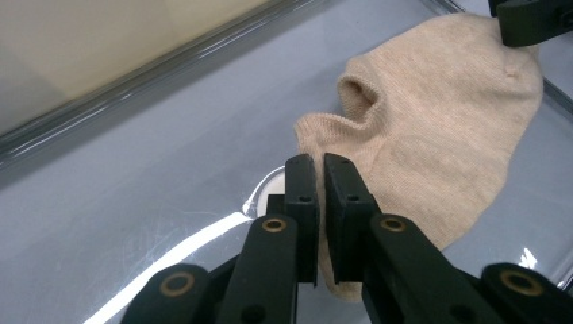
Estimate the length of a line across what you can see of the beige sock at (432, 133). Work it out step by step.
Real size ≈ 7.9 cm
Opposite edges: (349, 63), (499, 189)
Apparent size = √((499 - 349)² + (189 - 63)²) = 196 px
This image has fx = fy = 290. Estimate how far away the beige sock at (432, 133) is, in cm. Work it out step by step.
Distance = focal length × real size / apparent size = 290 × 7.9 / 196 = 11.7 cm
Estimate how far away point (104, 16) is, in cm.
11.2
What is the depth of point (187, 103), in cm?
14.1
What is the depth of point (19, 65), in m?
0.11
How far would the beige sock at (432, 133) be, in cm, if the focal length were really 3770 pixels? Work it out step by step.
Distance = focal length × real size / apparent size = 3770 × 7.9 / 196 = 152.0 cm
